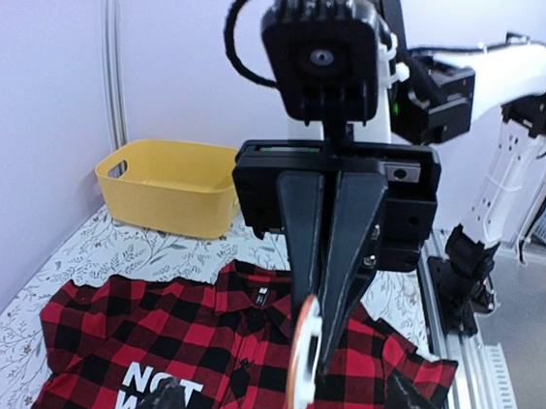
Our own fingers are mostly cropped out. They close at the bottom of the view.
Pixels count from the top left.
(1) The clothing at (123, 335), relative to the gripper: left side or right side? Reply in plain English.
Solution: It's left for the clothing at (123, 335).
(2) How much approach distance remains between the fingertips and the clothing at (123, 335)? Reply in plain English.
Solution: Approximately 9.7 inches.
